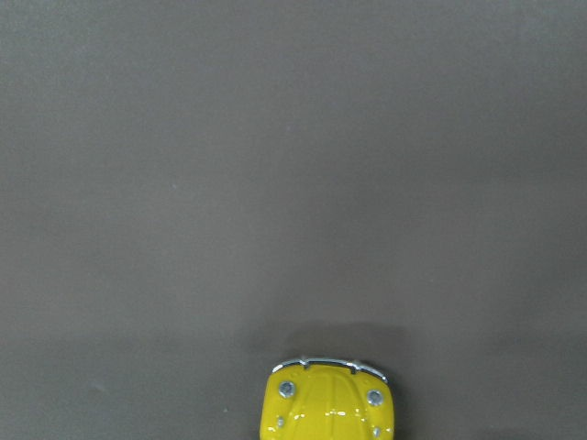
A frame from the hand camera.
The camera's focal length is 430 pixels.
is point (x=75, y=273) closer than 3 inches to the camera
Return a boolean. False
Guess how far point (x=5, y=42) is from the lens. 6.0 inches.
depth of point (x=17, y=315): 6.6 inches.
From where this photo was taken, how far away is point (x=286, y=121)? 6.2 inches.
